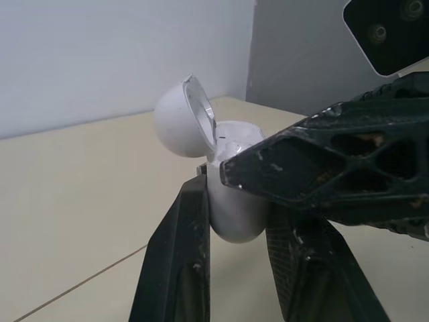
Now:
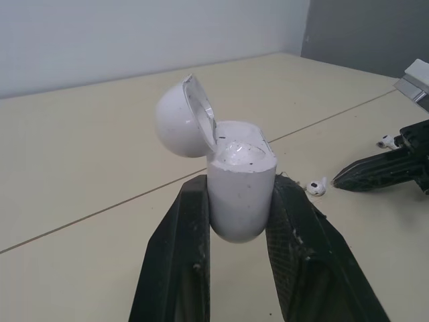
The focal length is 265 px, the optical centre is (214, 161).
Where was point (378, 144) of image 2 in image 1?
hidden
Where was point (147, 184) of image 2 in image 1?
[58, 286]
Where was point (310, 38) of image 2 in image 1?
[253, 83]
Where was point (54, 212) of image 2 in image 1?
out of view
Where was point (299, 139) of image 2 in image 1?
hidden
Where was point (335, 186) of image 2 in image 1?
hidden
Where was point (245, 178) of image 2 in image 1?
moved
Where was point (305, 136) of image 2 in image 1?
hidden
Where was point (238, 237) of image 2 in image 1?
on the gripper
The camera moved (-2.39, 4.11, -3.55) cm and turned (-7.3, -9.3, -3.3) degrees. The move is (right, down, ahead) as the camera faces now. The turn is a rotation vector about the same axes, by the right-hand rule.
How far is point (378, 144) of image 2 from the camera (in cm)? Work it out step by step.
Match in image 1: hidden, so can't triangulate
Depth by eye ≈ 34.2 cm
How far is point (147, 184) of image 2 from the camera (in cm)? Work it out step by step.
Match in image 1: (58, 286)
Lens distortion: small
With the camera's turn undone = (58, 286) rotated by (7.3, 9.3, 3.3) degrees = (112, 232)
Shift in y = 232 − 184 = 48 px
Pixels from centre = 232 − 161 = 71 px
Depth = (focal length × move down − pixels from centre × move ahead) / shift = (265 × 4.11 − 71 × (-3.55)) / 48 = (1089.15 − (-252.05)) / 48 = 1341.2 / 48 = 27.9 cm
